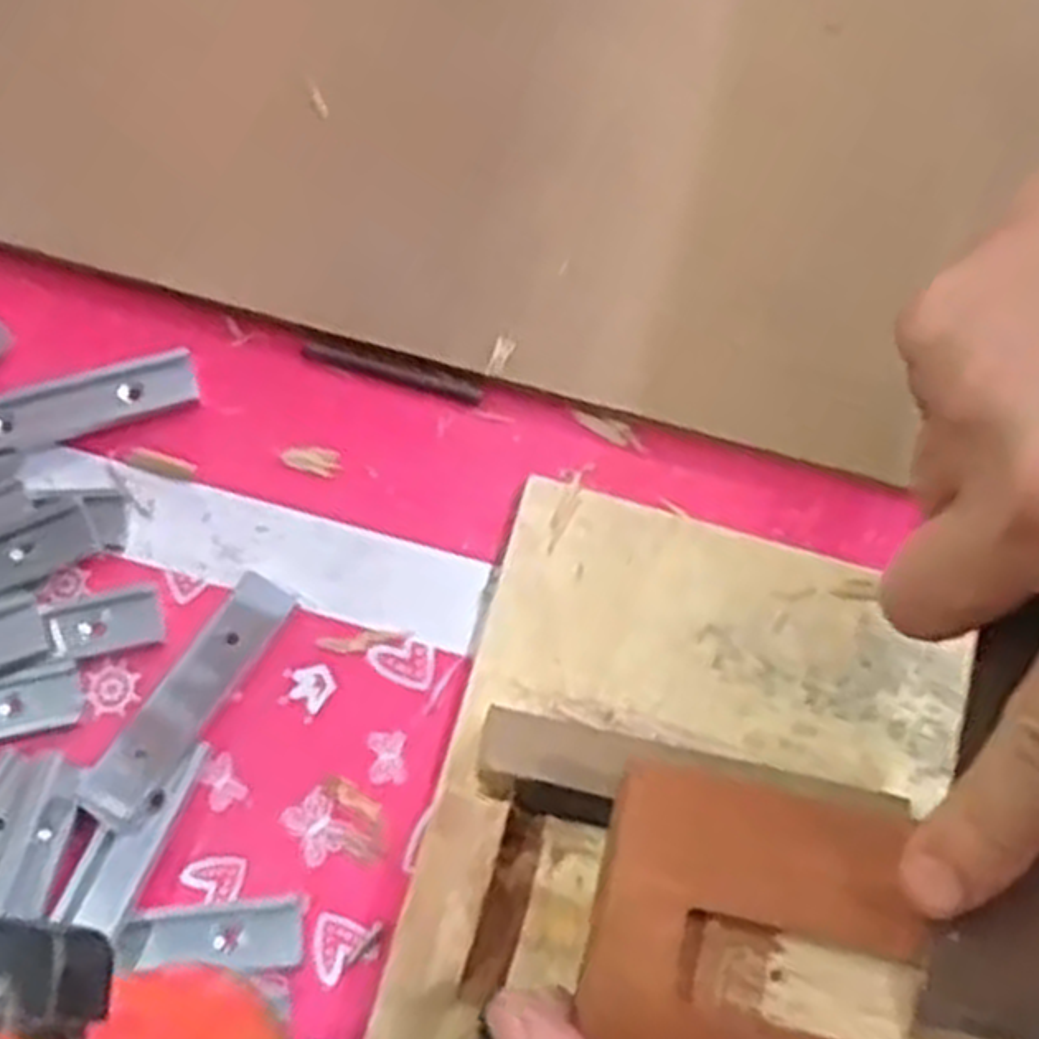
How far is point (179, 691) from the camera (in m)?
0.38
